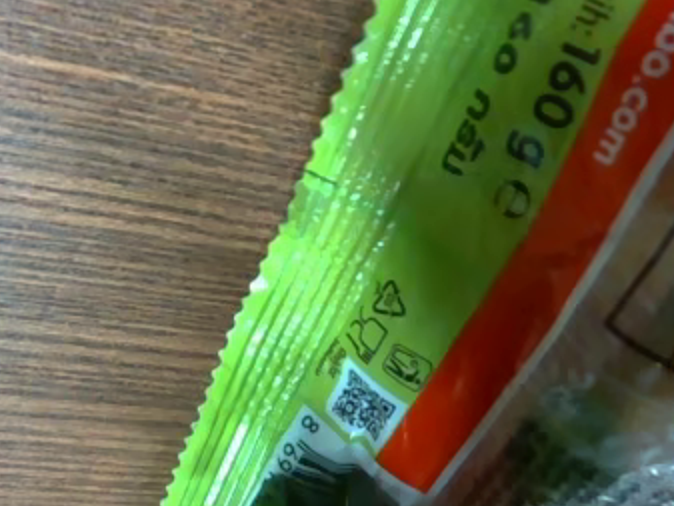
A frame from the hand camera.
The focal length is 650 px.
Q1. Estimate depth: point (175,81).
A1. Roughly 3.0 inches.

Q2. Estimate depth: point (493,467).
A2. Roughly 3.3 inches.

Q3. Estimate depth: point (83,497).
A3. Roughly 3.8 inches.

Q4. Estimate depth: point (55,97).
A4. Roughly 2.9 inches.

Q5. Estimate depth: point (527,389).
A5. Roughly 3.2 inches.

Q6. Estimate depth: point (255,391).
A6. Roughly 3.6 inches.

